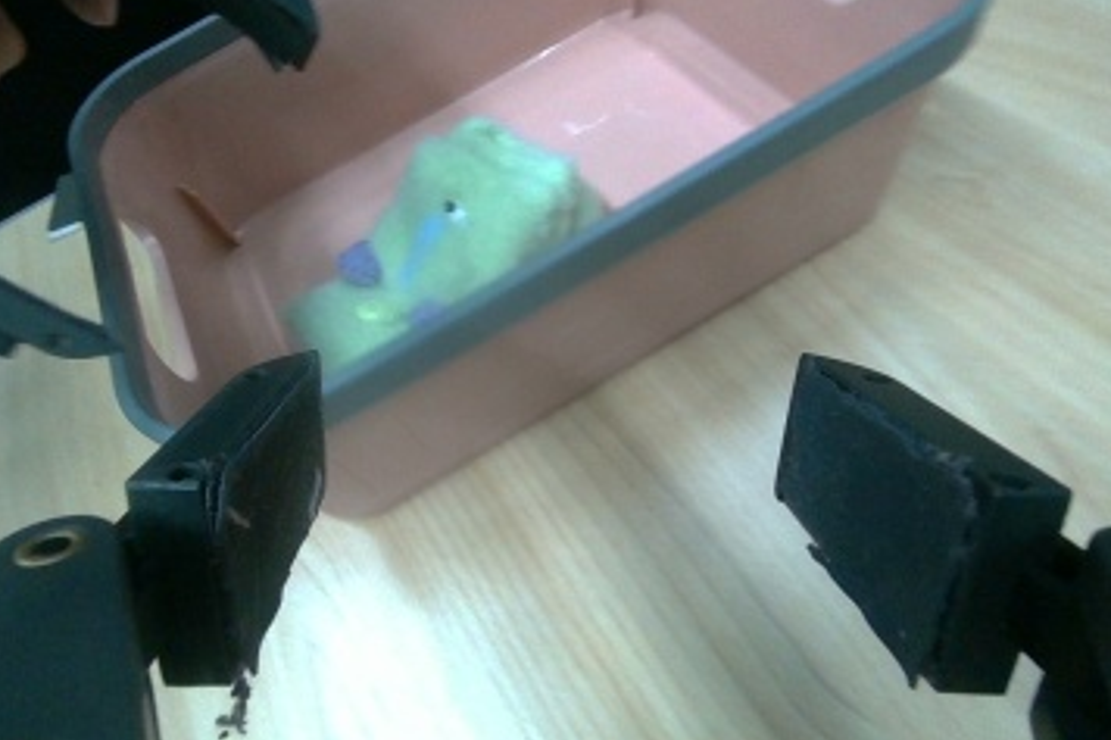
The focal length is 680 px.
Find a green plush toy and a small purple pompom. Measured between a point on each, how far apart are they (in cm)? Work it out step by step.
Green plush toy: pixel (494, 201), depth ≈ 23.0 cm
Small purple pompom: pixel (360, 266), depth ≈ 24.1 cm
Offset across the image ≈ 5.2 cm
Depth offset = 24.1 - 23.0 = 1.1 cm
Total distance = √(offset across the image² + depth offset²) = √(5.2² + 1.1²) = 5.3 cm
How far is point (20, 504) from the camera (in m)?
0.283
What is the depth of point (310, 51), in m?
0.168
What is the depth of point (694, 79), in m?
0.303
